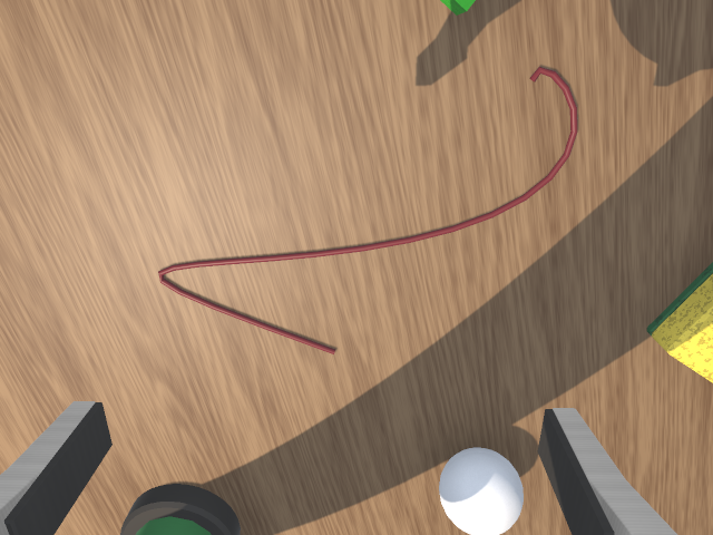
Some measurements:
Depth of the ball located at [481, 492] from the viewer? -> 330 mm
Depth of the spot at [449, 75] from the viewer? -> 279 mm
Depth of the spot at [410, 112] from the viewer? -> 287 mm
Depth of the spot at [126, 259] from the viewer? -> 327 mm
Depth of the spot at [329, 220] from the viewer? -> 313 mm
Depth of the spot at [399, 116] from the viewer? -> 288 mm
